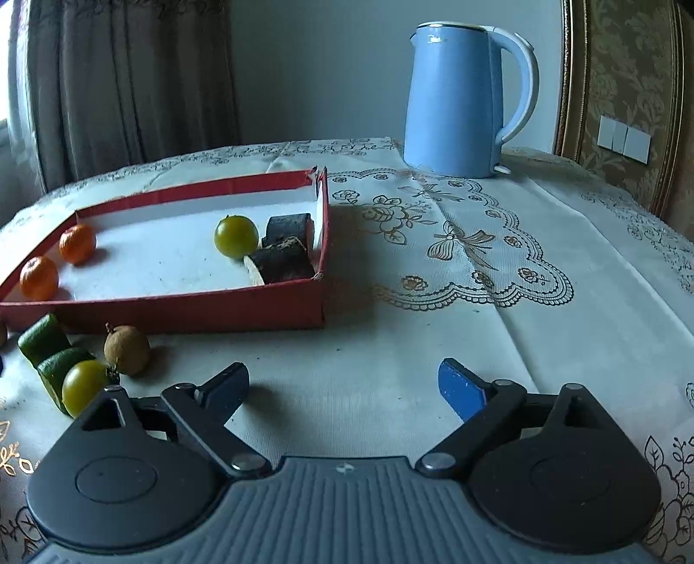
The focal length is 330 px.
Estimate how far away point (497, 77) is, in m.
0.341
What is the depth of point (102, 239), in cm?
29.0
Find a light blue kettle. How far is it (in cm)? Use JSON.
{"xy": [456, 132], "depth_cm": 38.7}
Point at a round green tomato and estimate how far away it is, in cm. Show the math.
Position in the image: (234, 234)
Edge pixels: (217, 249), (254, 224)
Apparent size = √((254 − 217)² + (249 − 224)²) = 45 px
Physical size ≈ 3.4 cm
Distance from the camera = focal length × physical size ÷ apparent size = 330 × 3.4 ÷ 45 = 24.9 cm
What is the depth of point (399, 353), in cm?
17.0
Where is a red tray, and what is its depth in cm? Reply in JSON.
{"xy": [157, 275], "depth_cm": 23.2}
